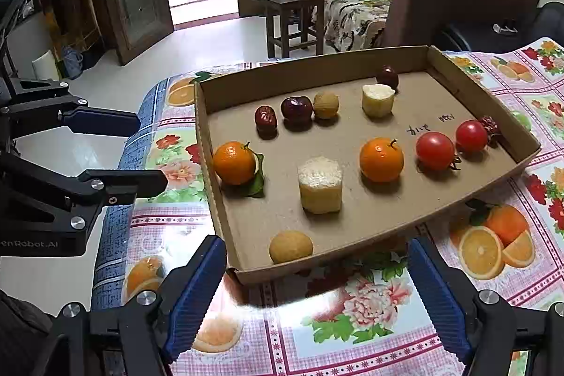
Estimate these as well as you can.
**Question:** If the photo were rotated 180 degrees, would the leafy mandarin at (235,162) be to the left or right of the brownish fruit at (325,104)?
**Answer:** Right.

**Question:** To crop this photo so the leafy mandarin at (235,162) stays in but the brownish fruit at (325,104) is cut off, which side should I trim from, left or right?
**Answer:** Right.

